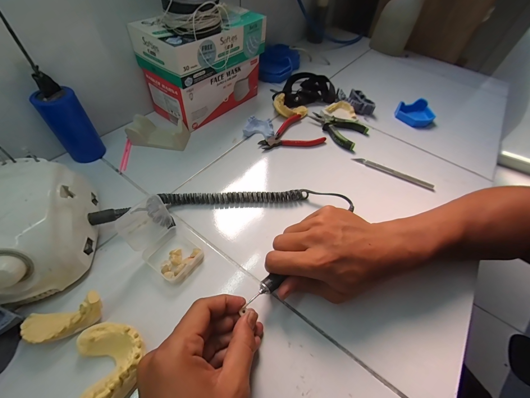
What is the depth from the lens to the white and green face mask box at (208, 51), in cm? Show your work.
Opposite edges: (135, 55), (265, 33)
Real size across the view ≈ 22.7 cm
Size in the image = √((265 − 135)² + (55 − 33)²) = 132 px
Focal length ≈ 240 px
Depth = focal length × real size ÷ size in the image = 240 × 22.7 ÷ 132 = 41.3 cm
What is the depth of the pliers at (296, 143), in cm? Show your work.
Opposite edges: (258, 142), (326, 138)
Real size across the view ≈ 13.0 cm
Size in the image = √((326 − 258)² + (142 − 138)²) = 68 px
Depth = focal length × real size ÷ size in the image = 240 × 13.0 ÷ 68 = 45.9 cm
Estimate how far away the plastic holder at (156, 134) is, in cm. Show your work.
Opposite edges: (125, 128), (190, 136)
Real size across the view ≈ 11.4 cm
Size in the image = √((190 − 125)² + (136 − 128)²) = 65 px
Depth = focal length × real size ÷ size in the image = 240 × 11.4 ÷ 65 = 42.1 cm
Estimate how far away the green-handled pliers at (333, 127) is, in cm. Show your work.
Opposite edges: (307, 115), (354, 144)
Real size across the view ≈ 11.1 cm
Size in the image = √((354 − 307)² + (144 − 115)²) = 55 px
Depth = focal length × real size ÷ size in the image = 240 × 11.1 ÷ 55 = 48.4 cm
